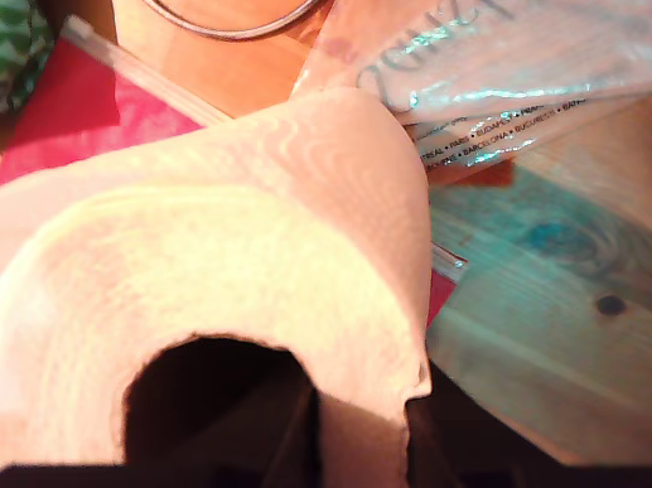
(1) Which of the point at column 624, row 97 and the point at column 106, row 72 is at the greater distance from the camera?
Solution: The point at column 106, row 72.
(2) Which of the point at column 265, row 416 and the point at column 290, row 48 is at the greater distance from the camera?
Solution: The point at column 290, row 48.
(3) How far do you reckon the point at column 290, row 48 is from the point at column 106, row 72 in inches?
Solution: 4.1 inches.
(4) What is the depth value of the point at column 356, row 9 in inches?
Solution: 11.5 inches.
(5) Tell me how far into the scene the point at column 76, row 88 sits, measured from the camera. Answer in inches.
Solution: 12.9 inches.
